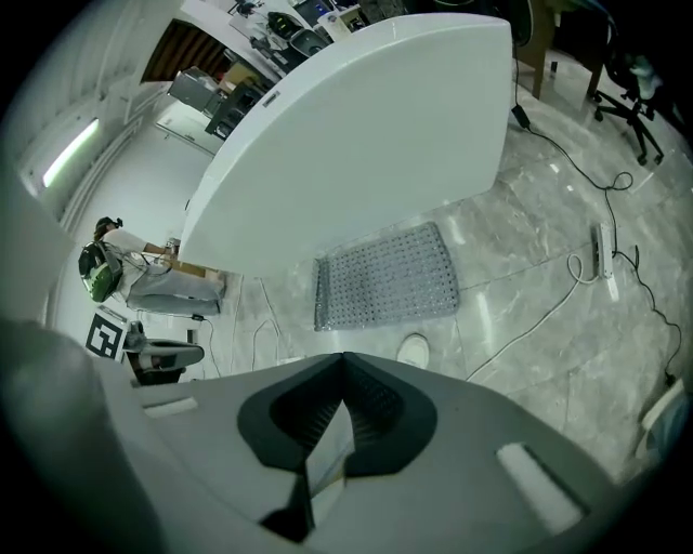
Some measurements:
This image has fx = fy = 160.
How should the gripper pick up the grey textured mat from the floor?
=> Pinch it by an edge or corner and lift slowly, since it looks soft and may fold.
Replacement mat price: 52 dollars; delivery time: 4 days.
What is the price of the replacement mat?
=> The replacement mat costs 52 dollars.
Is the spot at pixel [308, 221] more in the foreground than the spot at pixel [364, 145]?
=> nope
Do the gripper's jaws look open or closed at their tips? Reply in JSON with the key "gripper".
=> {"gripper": "closed"}
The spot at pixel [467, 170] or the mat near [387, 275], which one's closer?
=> Of the mat near [387, 275] and the spot at pixel [467, 170], the camera is closer to the spot at pixel [467, 170].
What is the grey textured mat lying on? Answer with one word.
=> Floor
